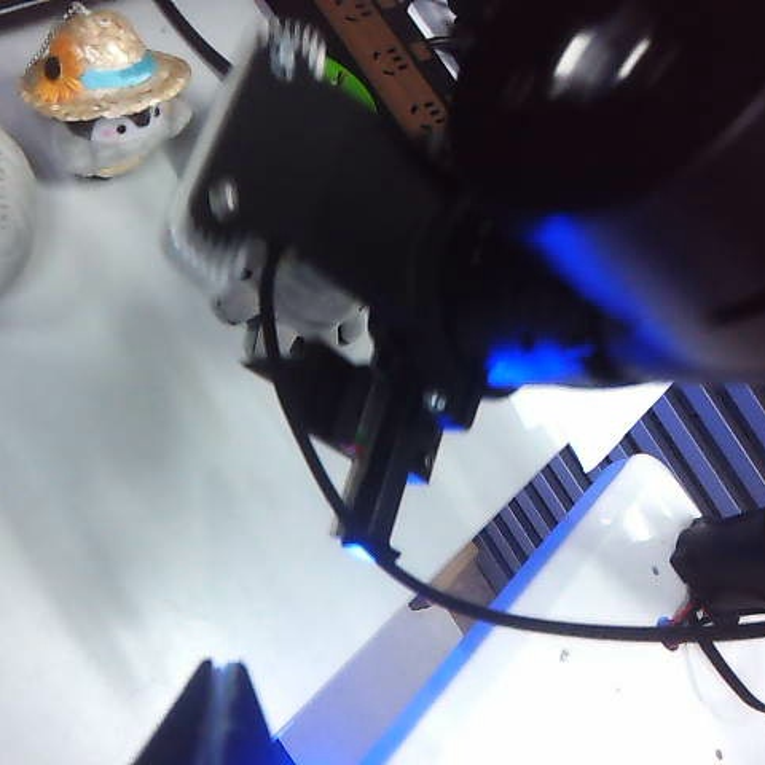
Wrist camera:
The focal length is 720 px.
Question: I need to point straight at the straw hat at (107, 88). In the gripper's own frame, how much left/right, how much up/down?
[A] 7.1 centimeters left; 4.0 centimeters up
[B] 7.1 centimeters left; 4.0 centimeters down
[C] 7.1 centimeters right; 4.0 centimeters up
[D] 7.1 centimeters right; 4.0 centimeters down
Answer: [A]

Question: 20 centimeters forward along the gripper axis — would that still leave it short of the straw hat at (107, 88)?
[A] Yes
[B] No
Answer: [A]

